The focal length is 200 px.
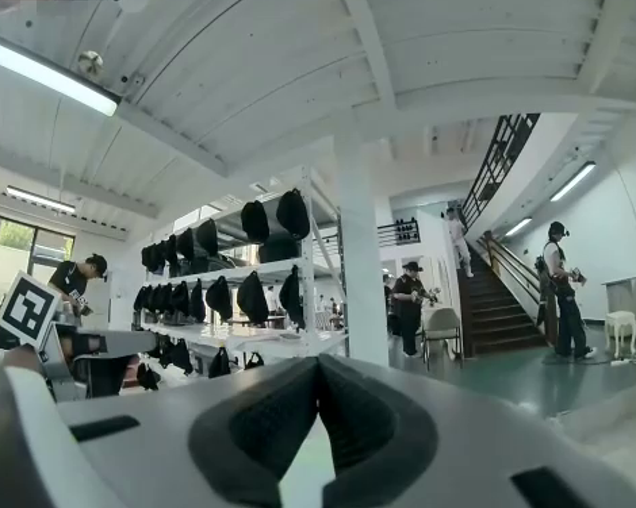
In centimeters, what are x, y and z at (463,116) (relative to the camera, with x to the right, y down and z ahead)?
(117.9, -112.2, 127.5)

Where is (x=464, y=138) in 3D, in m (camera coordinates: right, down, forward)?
(4.128, -3.278, 4.602)

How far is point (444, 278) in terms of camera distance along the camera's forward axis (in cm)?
286.3

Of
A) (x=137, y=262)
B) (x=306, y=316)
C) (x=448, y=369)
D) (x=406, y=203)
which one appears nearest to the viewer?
(x=306, y=316)

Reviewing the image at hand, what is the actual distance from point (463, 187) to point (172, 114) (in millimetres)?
7252

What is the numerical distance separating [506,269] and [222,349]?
4703 mm

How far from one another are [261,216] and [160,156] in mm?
1981

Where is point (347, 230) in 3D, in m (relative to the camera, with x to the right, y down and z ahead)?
(0.197, -0.161, 1.367)

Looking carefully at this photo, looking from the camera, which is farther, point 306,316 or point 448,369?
point 448,369

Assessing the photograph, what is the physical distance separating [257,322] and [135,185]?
3.04 m

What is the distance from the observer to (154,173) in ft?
7.14

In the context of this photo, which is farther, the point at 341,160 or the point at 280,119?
the point at 280,119

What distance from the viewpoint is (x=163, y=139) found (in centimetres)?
150.5

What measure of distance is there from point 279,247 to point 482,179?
486.3cm

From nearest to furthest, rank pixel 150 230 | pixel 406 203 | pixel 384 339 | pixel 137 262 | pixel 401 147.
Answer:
pixel 384 339 < pixel 150 230 < pixel 137 262 < pixel 401 147 < pixel 406 203

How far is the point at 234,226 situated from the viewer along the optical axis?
1.51 metres

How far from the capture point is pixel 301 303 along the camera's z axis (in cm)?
88.3

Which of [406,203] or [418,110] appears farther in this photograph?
[406,203]

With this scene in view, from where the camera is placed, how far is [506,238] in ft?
12.29

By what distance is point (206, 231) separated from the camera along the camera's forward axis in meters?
1.24

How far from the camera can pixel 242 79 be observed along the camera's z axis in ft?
4.09

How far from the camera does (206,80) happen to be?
3.921 feet

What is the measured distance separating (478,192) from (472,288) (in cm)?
251.9
